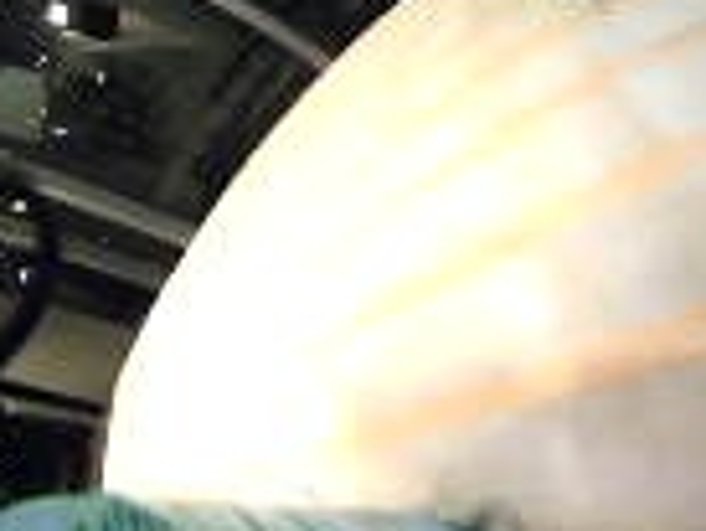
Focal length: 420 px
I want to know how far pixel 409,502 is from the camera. Around 0.155 metres
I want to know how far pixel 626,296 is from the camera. Around 0.129 metres
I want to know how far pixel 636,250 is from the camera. Around 0.133 metres
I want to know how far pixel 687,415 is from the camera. Around 0.094 metres
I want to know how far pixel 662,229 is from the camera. Around 0.128 metres
